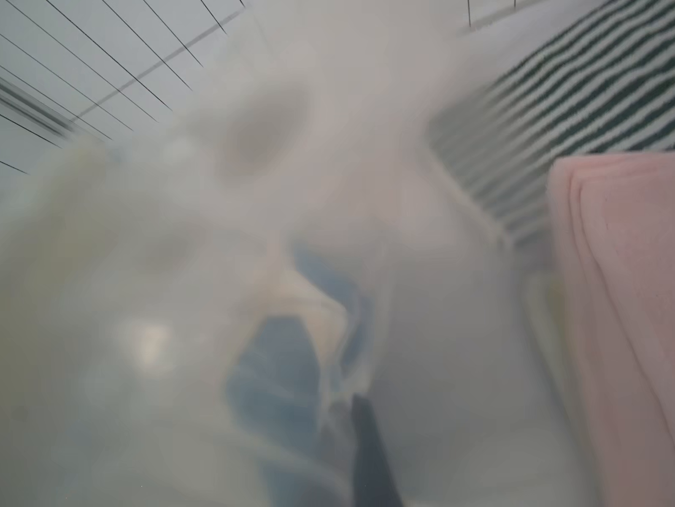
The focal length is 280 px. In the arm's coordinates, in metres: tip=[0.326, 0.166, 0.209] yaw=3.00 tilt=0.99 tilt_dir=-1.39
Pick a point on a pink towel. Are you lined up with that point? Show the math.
Pink towel: pixel (661, 220)
Where the gripper would land if it went straight down: (448, 408)
Gap right in the picture ≈ 0.163 m
Gap up in the picture ≈ 0.107 m
Picture right, in the arm's axes = (cos(yaw), sin(yaw)) = (cos(3.00), sin(3.00)) = (-0.990, 0.141)
Picture up, in the arm's axes = (-sin(yaw), cos(yaw)) = (-0.141, -0.990)
Move = gap right × picture right + gap up × picture up = 0.163 × (-0.990, 0.141) + 0.107 × (-0.141, -0.990) = (-0.176, -0.083) m
New position = tip + move = (0.326, 0.166) + (-0.176, -0.083) = (0.150, 0.083) m
Length of the move = √((-0.176)² + (-0.083)²) = 0.195 m
Lined up (within 0.02 m)? 0.195 ≥ 0.02, so no
